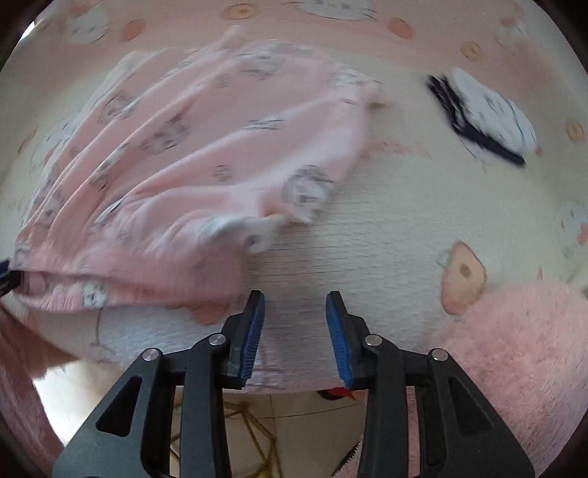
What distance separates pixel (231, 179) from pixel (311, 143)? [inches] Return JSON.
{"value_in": 2.4}

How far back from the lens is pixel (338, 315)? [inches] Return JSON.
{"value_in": 3.8}

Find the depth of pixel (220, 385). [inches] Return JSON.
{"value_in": 2.3}

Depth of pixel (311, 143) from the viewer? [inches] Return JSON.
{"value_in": 5.9}

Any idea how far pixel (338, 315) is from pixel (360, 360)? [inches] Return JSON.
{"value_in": 1.1}

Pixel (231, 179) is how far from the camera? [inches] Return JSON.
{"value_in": 5.4}

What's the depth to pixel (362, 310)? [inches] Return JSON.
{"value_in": 5.3}

